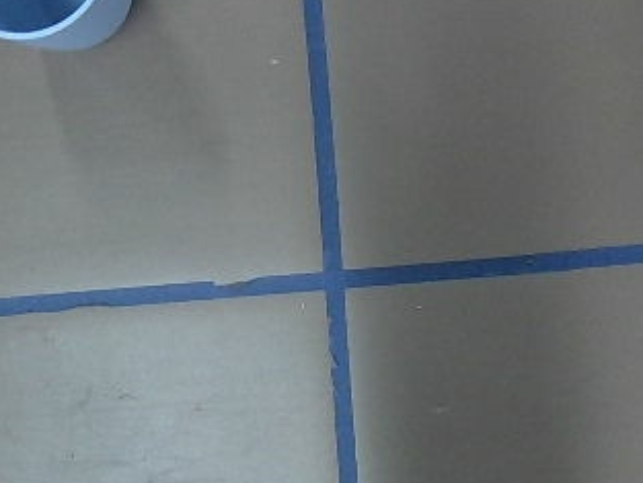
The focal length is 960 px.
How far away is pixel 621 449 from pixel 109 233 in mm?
295

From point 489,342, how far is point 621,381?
0.232ft

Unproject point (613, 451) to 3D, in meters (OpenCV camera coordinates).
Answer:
(0.154, 0.111, 0.516)

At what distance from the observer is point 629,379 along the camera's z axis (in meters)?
0.51

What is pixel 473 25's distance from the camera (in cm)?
50.5

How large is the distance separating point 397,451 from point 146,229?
0.18 m

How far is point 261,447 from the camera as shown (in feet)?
1.70

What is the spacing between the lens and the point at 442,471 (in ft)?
1.70

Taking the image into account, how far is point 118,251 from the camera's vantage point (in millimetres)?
515

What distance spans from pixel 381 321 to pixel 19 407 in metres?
0.21

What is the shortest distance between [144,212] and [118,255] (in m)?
0.03

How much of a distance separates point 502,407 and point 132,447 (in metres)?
0.20

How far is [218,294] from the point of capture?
51.5 cm

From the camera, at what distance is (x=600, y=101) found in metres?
0.51

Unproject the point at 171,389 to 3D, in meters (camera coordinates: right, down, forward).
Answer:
(-0.082, 0.081, 0.518)

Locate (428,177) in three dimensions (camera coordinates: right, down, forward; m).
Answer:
(0.055, -0.033, 0.510)

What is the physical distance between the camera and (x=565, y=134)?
50.7 cm

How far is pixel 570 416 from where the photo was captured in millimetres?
515
